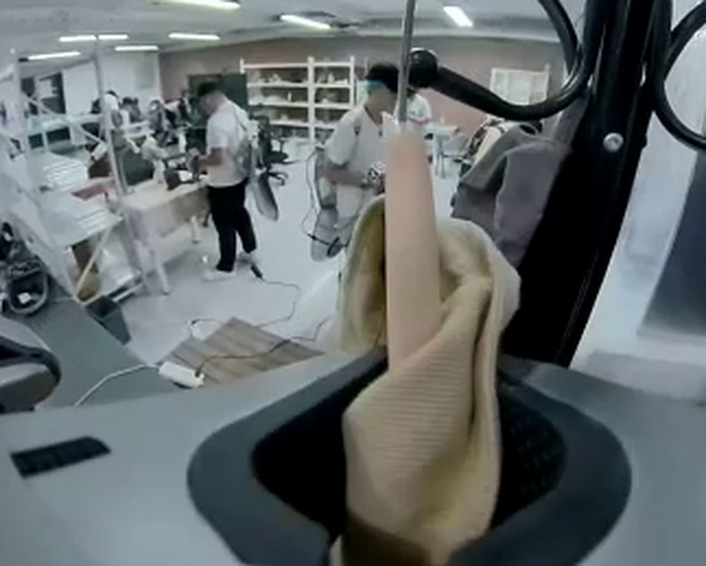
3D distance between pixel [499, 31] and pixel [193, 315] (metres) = 5.11
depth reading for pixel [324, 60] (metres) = 4.46
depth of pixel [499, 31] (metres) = 3.49
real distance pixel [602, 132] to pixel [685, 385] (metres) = 0.53
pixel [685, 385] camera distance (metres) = 0.38
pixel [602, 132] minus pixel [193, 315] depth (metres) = -2.41
